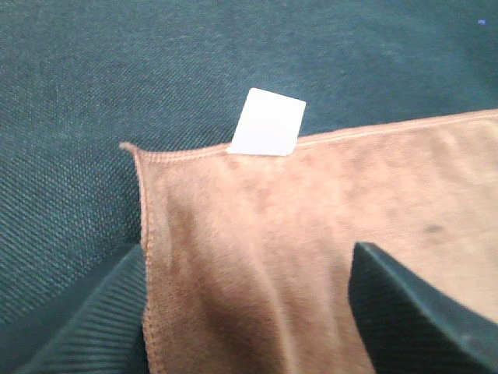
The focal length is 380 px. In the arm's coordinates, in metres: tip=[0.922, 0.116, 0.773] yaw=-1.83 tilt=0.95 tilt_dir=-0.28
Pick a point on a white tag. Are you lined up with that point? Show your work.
White tag: pixel (267, 123)
Going straight down, the gripper lands at: (241, 302)
Offset right in the image ~ 0.012 m
Offset up in the image ~ 0.091 m
Image right, in the arm's axes = (cos(yaw), sin(yaw)) = (cos(-1.83), sin(-1.83)) = (-0.256, -0.967)
Image up, in the arm's axes = (-sin(yaw), cos(yaw)) = (0.967, -0.256)
Move = offset right * image right + offset up * image up = 0.012 * (-0.256, -0.967) + 0.091 * (0.967, -0.256) = (0.085, -0.035) m
Target = tip + move = (0.922, 0.116) + (0.085, -0.035) = (1.007, 0.081) m
Length of the move = sqrt(0.085**2 + (-0.035)**2) = 0.092 m
Lined up (within 0.02 m)? 0.092 >= 0.02, so no
